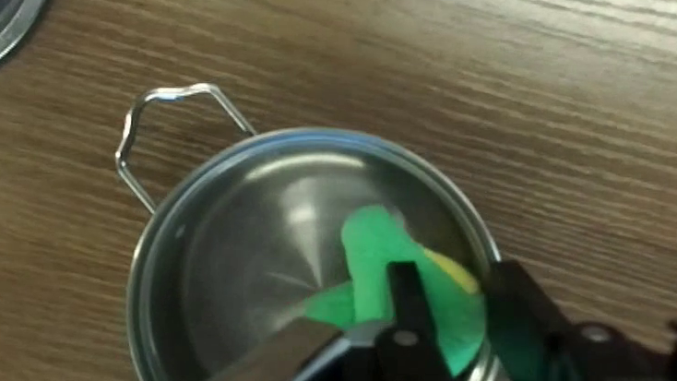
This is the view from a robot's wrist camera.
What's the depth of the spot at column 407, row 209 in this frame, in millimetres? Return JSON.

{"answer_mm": 190}

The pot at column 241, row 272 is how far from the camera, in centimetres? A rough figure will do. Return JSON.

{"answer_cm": 20}

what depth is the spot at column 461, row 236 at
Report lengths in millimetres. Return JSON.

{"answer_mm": 185}

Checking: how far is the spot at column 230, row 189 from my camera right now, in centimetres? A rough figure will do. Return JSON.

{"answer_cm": 19}

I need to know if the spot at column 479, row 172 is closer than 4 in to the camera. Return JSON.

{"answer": false}

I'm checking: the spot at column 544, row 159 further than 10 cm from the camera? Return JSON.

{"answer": true}

